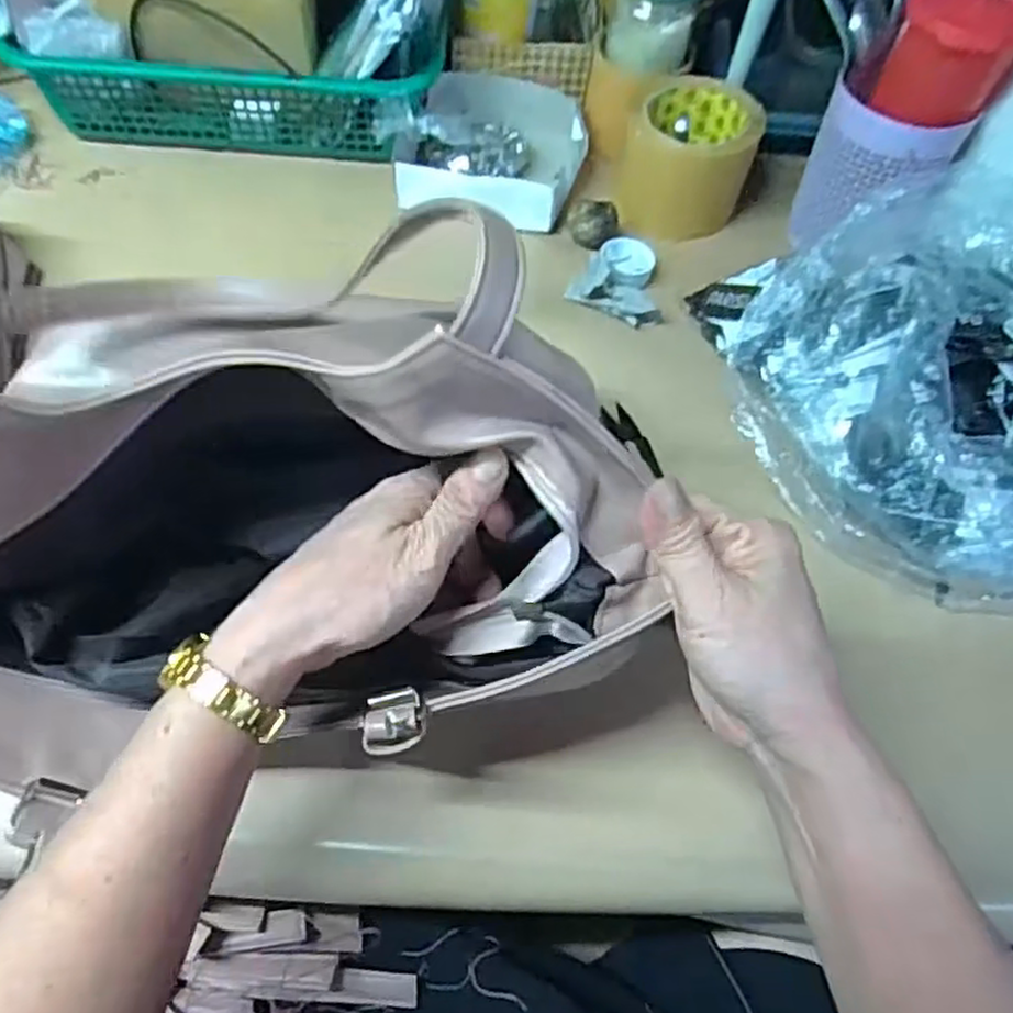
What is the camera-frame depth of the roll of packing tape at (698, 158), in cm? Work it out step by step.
Opposite edges: (710, 78), (655, 242)
Actual size parallel to the image plane ≈ 13.7 cm
Size in the image = √((710 − 655)² + (242 − 78)²) = 173 px
Focal length ≈ 800 px
Depth = focal length × actual size ÷ size in the image = 800 × 13.7 ÷ 173 = 63.4 cm
